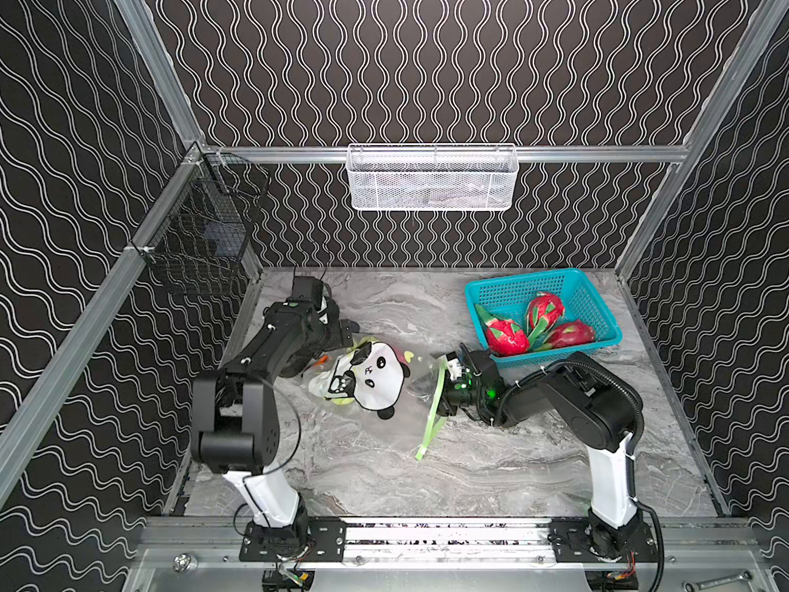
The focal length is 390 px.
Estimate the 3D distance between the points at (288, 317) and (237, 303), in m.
0.635
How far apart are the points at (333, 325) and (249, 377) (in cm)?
37.2
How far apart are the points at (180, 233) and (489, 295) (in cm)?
79.0
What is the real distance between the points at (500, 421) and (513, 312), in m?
0.436
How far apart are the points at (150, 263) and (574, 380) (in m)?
0.793
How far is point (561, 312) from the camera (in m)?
1.059
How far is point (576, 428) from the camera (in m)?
0.556
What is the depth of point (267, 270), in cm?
126.7
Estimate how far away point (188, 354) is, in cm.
92.4
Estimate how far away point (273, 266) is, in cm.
127.6
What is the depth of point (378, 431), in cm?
88.6
